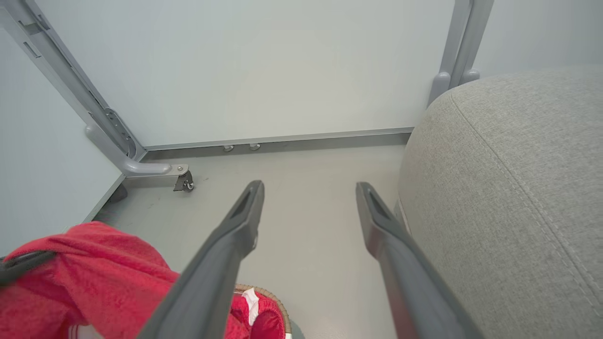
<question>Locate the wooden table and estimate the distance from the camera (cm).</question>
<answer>Not in the image.</answer>
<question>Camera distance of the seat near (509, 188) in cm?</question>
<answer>20.8 centimeters.</answer>
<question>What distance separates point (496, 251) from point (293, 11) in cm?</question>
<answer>54.1 centimeters.</answer>
